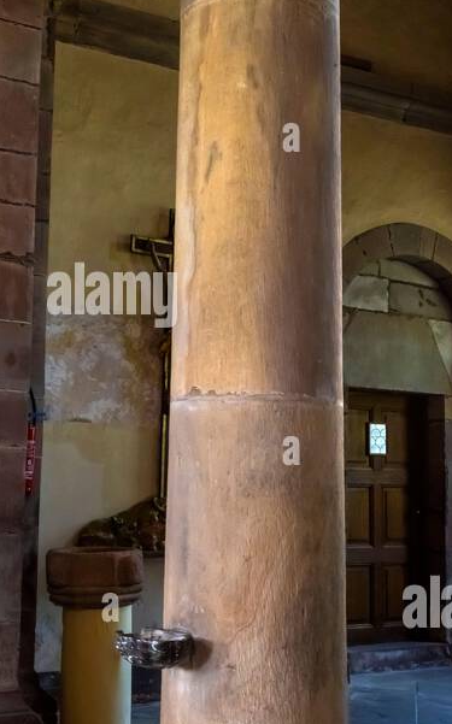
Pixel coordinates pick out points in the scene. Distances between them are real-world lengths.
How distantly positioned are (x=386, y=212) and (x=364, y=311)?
683 millimetres

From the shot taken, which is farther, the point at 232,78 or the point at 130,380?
the point at 130,380

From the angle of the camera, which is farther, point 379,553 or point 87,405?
point 379,553

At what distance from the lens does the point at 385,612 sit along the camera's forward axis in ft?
25.9

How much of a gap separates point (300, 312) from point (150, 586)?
12.4 feet

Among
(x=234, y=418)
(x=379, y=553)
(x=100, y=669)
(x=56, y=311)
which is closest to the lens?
(x=234, y=418)

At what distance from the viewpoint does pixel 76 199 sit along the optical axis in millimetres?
6153

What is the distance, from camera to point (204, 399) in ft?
9.22

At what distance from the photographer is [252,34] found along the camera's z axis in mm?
2867

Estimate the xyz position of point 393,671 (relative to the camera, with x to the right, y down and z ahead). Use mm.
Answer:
(1063, 1985, 7494)

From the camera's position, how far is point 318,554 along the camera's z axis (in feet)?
9.18

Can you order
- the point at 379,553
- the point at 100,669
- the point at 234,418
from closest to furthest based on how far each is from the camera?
the point at 234,418, the point at 100,669, the point at 379,553

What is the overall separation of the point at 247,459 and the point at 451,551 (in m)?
5.66

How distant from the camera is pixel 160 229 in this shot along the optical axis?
648cm

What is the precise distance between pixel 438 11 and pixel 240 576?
6473mm

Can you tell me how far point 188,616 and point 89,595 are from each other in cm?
240

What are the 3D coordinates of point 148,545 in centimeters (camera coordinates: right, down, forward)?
(-41, 97, 608)

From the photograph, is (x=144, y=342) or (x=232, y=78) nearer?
(x=232, y=78)

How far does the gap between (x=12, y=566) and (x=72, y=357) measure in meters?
1.50

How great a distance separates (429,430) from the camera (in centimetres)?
823

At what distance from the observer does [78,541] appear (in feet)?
19.5

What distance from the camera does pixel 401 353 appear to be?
799 centimetres

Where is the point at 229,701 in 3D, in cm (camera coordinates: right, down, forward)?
(1, 80, 271)
